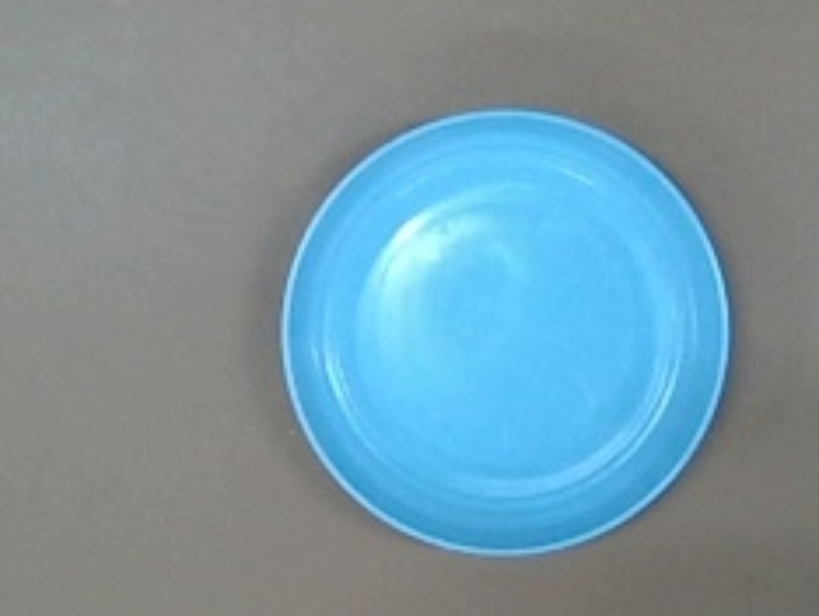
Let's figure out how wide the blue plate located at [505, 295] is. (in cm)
19.9 cm

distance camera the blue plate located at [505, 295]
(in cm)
62.4 cm

